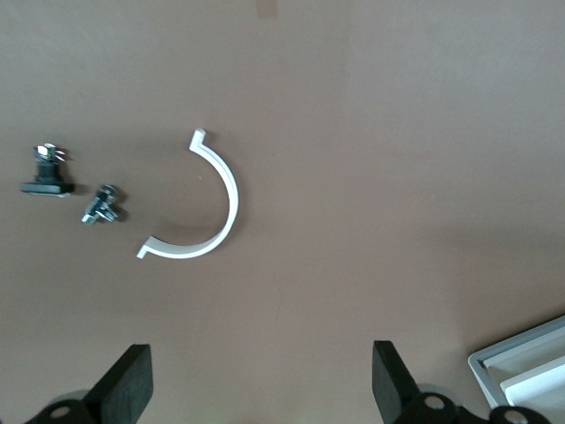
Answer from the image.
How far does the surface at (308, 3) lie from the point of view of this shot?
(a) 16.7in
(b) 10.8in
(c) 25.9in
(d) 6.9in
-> a
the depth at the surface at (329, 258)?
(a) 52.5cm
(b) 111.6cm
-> a
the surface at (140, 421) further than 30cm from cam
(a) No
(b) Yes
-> b
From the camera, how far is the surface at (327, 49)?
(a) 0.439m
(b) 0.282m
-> a
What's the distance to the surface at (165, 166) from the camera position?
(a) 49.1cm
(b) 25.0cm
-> a
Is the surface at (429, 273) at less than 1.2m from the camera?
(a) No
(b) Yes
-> b
